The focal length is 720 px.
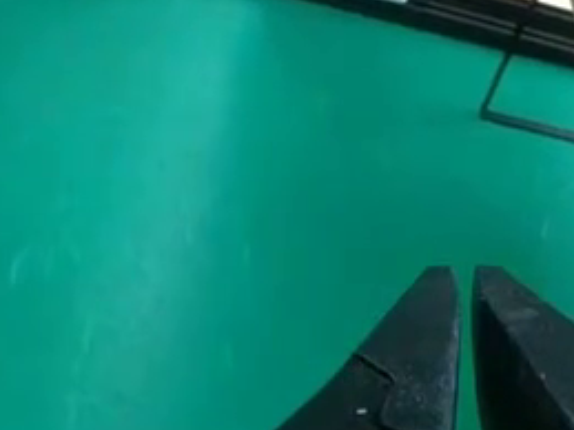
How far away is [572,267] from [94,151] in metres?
0.289

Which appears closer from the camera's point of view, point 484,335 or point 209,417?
point 484,335

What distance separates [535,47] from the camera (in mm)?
568

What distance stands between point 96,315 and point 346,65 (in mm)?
263

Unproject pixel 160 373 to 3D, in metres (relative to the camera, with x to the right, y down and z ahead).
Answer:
(-0.054, 0.070, 0.340)

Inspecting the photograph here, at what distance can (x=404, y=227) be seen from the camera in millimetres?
423

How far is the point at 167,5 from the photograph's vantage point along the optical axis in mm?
532

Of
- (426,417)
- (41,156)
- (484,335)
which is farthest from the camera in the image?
(41,156)

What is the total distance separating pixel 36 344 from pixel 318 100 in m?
0.238

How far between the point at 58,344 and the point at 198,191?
0.114 metres

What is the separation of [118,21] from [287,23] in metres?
0.119

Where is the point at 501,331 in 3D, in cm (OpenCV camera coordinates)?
(2.5, 1.3, 8.1)

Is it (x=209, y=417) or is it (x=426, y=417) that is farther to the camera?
(x=209, y=417)

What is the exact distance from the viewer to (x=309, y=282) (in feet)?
1.264

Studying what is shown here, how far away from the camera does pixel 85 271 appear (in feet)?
1.215

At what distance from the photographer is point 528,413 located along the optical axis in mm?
71

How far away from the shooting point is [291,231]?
40.7cm

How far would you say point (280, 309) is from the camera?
372mm

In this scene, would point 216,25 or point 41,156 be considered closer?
point 41,156

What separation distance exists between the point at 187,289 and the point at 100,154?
103 millimetres

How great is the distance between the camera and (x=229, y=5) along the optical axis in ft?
1.795

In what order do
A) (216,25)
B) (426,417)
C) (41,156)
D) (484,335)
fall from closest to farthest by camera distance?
1. (426,417)
2. (484,335)
3. (41,156)
4. (216,25)

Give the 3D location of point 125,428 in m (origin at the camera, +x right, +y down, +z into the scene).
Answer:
(-0.065, 0.089, 0.321)
